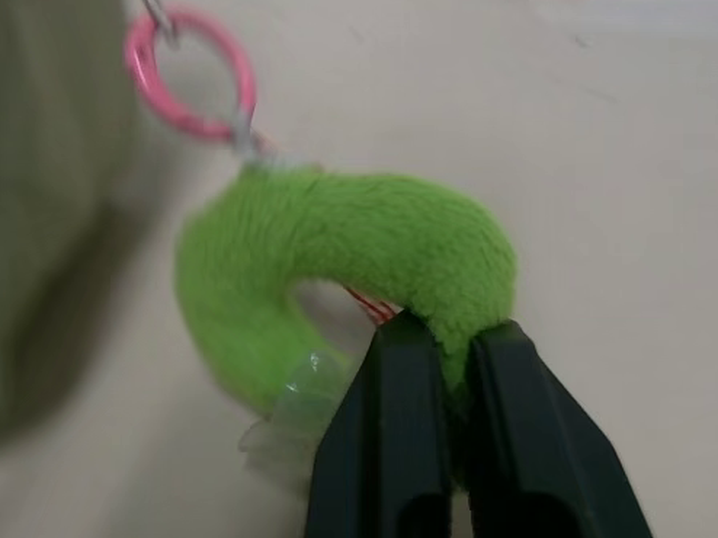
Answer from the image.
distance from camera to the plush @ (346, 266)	92 millimetres
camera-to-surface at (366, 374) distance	77 millimetres
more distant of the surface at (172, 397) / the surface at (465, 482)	The surface at (172, 397)
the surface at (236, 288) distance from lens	103 millimetres
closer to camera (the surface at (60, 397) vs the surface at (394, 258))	The surface at (394, 258)
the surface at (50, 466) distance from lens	117 millimetres
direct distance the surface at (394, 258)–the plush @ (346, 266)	9 millimetres
